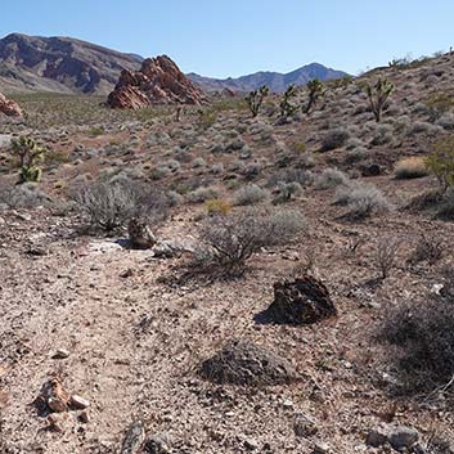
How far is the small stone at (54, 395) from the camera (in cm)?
411.3
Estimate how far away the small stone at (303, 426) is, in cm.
368.4
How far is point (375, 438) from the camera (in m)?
3.493
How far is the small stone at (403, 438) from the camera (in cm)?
344.4
